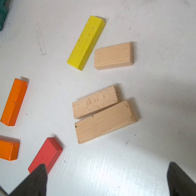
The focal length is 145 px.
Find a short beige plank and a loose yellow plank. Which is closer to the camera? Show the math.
Short beige plank: at (114, 55), depth: about 21.9 cm
Loose yellow plank: at (85, 42), depth: about 25.0 cm
Depths: 21.9 < 25.0
Closer: short beige plank
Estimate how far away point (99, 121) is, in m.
0.205
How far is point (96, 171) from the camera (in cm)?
20.6
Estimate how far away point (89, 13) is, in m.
0.280
